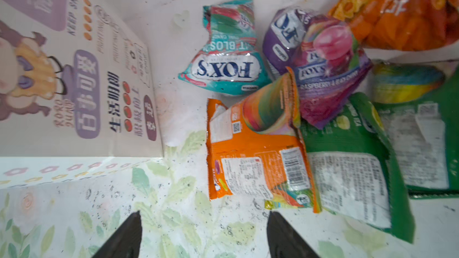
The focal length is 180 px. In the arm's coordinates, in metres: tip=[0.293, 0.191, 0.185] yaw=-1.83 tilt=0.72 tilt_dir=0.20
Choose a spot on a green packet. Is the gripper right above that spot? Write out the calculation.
Green packet: at (422, 99)
Where the gripper would land: (242, 183)
Offset right in the picture ≈ 0.171 m
Offset up in the picture ≈ 0.080 m
Picture right, in the arm's axes = (cos(yaw), sin(yaw)) = (cos(-1.83), sin(-1.83)) = (-0.256, -0.967)
Picture up, in the arm's axes = (-sin(yaw), cos(yaw)) = (0.967, -0.256)
Move = offset right × picture right + offset up × picture up = 0.171 × (-0.256, -0.967) + 0.080 × (0.967, -0.256) = (0.034, -0.186) m
Target = tip + move = (0.293, 0.191) + (0.034, -0.186) = (0.327, 0.005) m
Length of the move = √(0.034² + (-0.186)²) = 0.189 m
Lined up (within 0.02 m)? 0.189 ≥ 0.02, so no
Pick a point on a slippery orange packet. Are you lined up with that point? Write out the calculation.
Slippery orange packet: at (257, 161)
Where the gripper would land: (242, 183)
Offset right in the picture ≈ 0.020 m
Offset up in the picture ≈ 0.023 m
Picture right, in the arm's axes = (cos(yaw), sin(yaw)) = (cos(-1.83), sin(-1.83)) = (-0.256, -0.967)
Picture up, in the arm's axes = (-sin(yaw), cos(yaw)) = (0.967, -0.256)
Move = offset right × picture right + offset up × picture up = 0.020 × (-0.256, -0.967) + 0.023 × (0.967, -0.256) = (0.017, -0.025) m
Target = tip + move = (0.293, 0.191) + (0.017, -0.025) = (0.310, 0.166) m
Length of the move = √(0.017² + (-0.025)²) = 0.030 m
Lined up (within 0.02 m)? 0.030 ≥ 0.02, so no
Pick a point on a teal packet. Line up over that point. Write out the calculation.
Teal packet: at (224, 69)
Where the gripper would land: (242, 183)
Offset right in the picture ≈ -0.019 m
Offset up in the picture ≈ 0.134 m
Picture right, in the arm's axes = (cos(yaw), sin(yaw)) = (cos(-1.83), sin(-1.83)) = (-0.256, -0.967)
Picture up, in the arm's axes = (-sin(yaw), cos(yaw)) = (0.967, -0.256)
Move = offset right × picture right + offset up × picture up = -0.019 × (-0.256, -0.967) + 0.134 × (0.967, -0.256) = (0.134, -0.016) m
Target = tip + move = (0.293, 0.191) + (0.134, -0.016) = (0.427, 0.175) m
Length of the move = √(0.134² + (-0.016)²) = 0.135 m
Lined up to begin with (within 0.02 m)? 0.135 ≥ 0.02, so no
